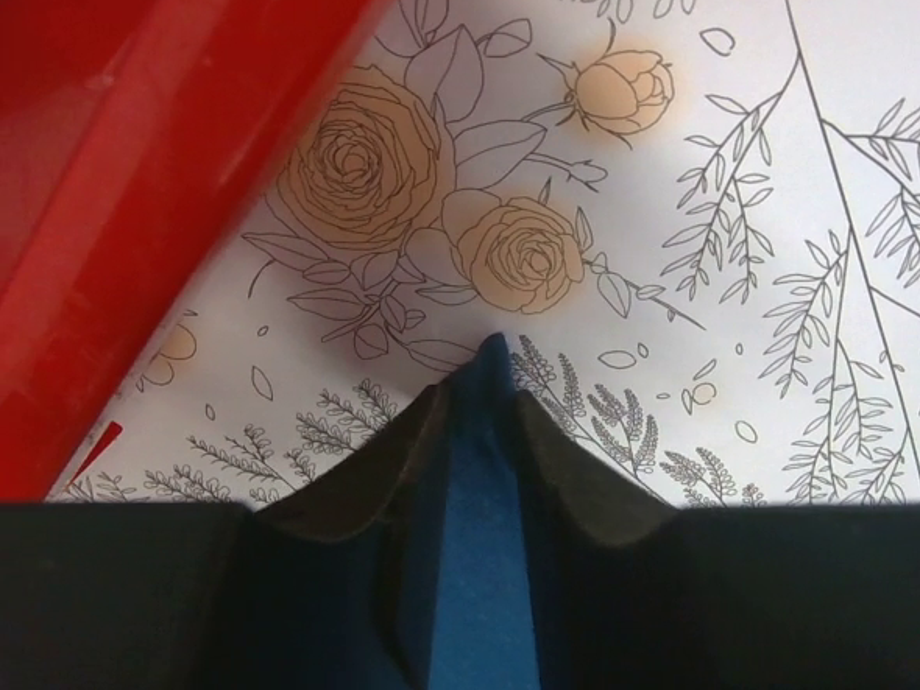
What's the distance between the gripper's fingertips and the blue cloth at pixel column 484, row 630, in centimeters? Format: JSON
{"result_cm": 8.0}
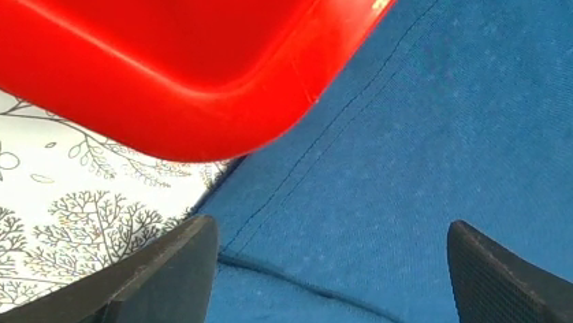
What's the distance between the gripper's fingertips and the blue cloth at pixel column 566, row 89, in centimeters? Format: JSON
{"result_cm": 14.3}
